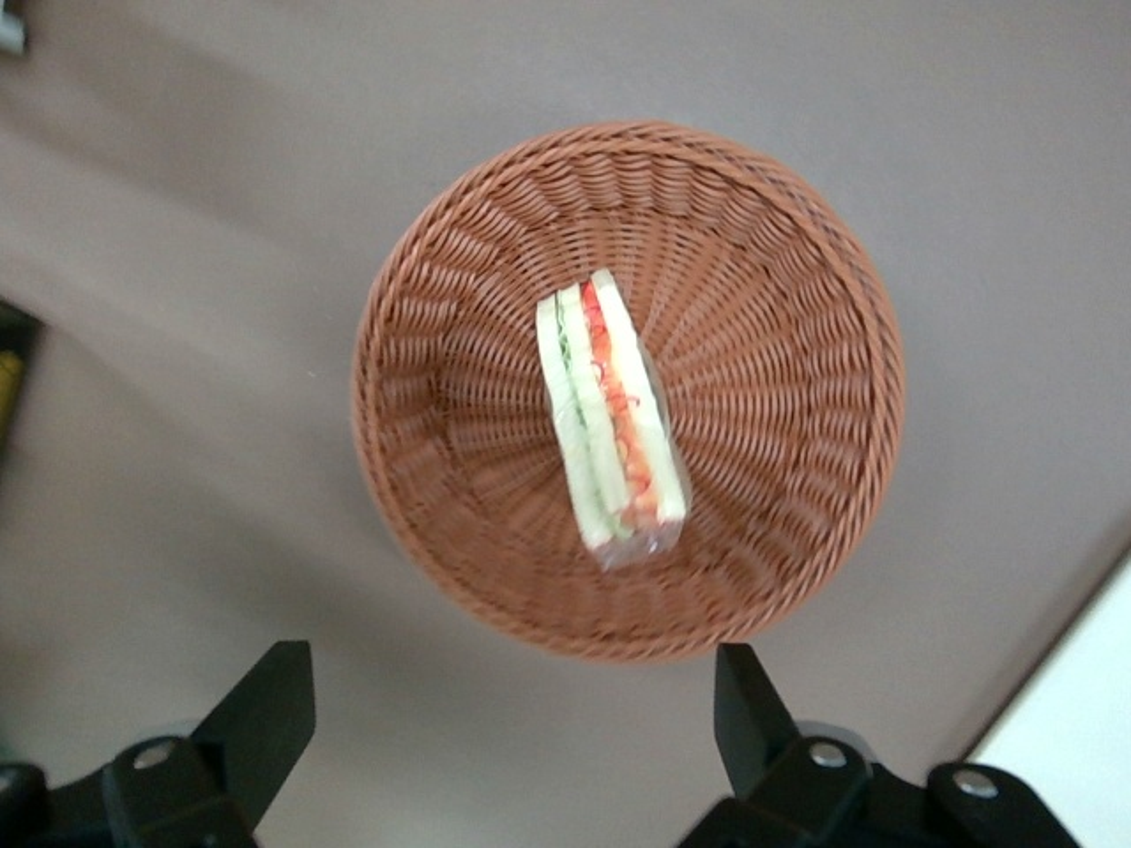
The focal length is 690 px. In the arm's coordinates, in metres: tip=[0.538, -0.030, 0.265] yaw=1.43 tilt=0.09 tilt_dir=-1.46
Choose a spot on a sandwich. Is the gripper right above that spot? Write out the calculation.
Sandwich: at (608, 416)
Where the gripper would land: (571, 482)
Gap right in the picture ≈ 0.016 m
Gap up in the picture ≈ 0.029 m
Picture right, in the arm's axes = (cos(yaw), sin(yaw)) = (cos(1.43), sin(1.43)) = (0.140, 0.990)
Picture up, in the arm's axes = (-sin(yaw), cos(yaw)) = (-0.990, 0.140)
Move = gap right × picture right + gap up × picture up = 0.016 × (0.140, 0.990) + 0.029 × (-0.990, 0.140) = (-0.026, 0.020) m
Target = tip + move = (0.538, -0.030) + (-0.026, 0.020) = (0.512, -0.010) m
Length of the move = √((-0.026)² + 0.020²) = 0.033 m
Lined up (within 0.02 m)? 0.033 ≥ 0.02, so no
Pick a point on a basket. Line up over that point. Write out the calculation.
Basket: at (797, 352)
Where the gripper would land: (571, 482)
Gap right in the picture ≈ 0.122 m
Gap up in the picture ≈ 0.053 m
Picture right, in the arm's axes = (cos(yaw), sin(yaw)) = (cos(1.43), sin(1.43)) = (0.140, 0.990)
Picture up, in the arm's axes = (-sin(yaw), cos(yaw)) = (-0.990, 0.140)
Move = gap right × picture right + gap up × picture up = 0.122 × (0.140, 0.990) + 0.053 × (-0.990, 0.140) = (-0.035, 0.128) m
Target = tip + move = (0.538, -0.030) + (-0.035, 0.128) = (0.503, 0.098) m
Length of the move = √((-0.035)² + 0.128²) = 0.133 m
Lined up before moving (within 0.02 m)? 0.133 ≥ 0.02, so no
